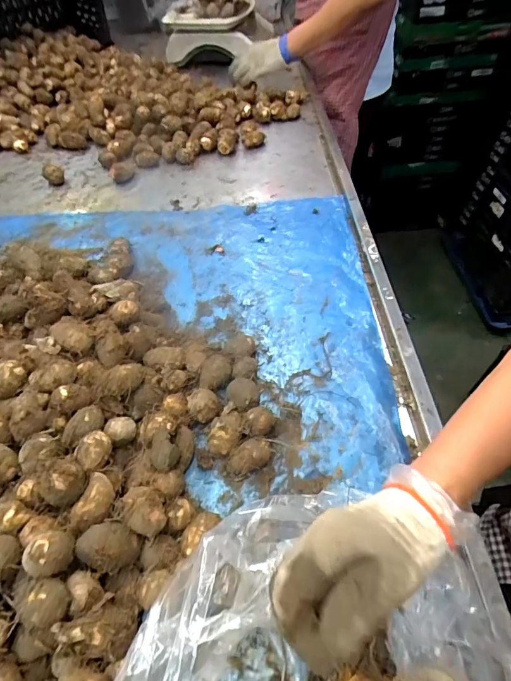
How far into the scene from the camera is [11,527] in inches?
14.61

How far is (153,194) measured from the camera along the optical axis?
795 millimetres

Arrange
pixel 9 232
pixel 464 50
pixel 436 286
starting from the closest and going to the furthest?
1. pixel 9 232
2. pixel 464 50
3. pixel 436 286

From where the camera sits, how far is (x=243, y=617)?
0.33 m

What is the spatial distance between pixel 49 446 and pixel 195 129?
76.3cm

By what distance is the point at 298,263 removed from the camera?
0.67m

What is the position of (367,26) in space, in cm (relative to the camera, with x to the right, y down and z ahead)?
(24.0, -67.6, 86.6)

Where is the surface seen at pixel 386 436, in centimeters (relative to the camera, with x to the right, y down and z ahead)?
(15.9, 11.7, 49.1)

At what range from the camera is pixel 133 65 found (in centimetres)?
101.4

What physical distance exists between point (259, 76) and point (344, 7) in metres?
0.28

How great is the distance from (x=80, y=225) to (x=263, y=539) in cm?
66.3

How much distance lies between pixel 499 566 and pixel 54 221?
95.7 cm

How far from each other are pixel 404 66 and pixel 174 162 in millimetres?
793

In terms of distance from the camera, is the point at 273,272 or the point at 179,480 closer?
the point at 179,480

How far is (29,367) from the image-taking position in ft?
1.67

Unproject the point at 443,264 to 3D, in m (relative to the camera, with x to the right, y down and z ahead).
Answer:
(0.761, -0.308, 1.625)

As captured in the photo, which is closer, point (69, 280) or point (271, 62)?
point (69, 280)

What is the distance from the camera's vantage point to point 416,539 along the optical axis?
260 millimetres

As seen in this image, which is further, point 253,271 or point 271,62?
point 271,62

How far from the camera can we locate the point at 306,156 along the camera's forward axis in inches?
34.22

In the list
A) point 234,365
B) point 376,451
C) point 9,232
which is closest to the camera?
point 376,451

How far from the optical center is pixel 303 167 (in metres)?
0.84

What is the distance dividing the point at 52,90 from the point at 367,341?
1035 mm
